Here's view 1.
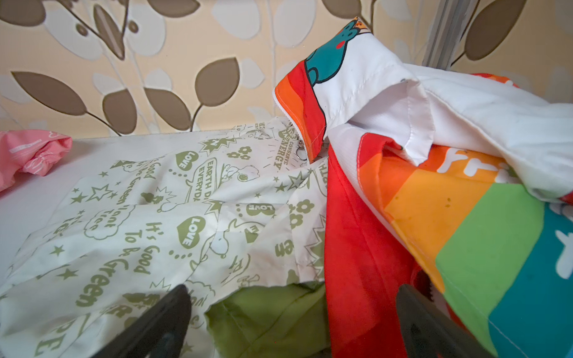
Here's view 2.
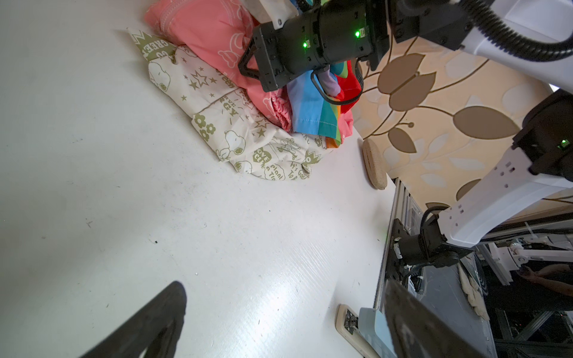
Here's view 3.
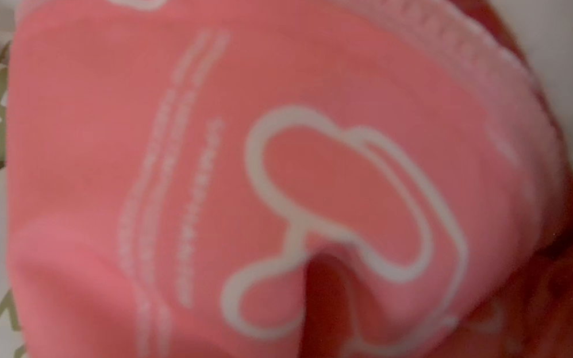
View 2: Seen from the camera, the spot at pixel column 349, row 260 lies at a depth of 39.8cm.
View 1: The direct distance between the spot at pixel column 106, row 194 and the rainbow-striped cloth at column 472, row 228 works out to 33.3cm.
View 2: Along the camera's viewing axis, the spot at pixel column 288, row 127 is 35.4cm out.
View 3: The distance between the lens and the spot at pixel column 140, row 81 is 6.2cm.
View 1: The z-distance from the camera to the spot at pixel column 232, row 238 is 20.3cm.
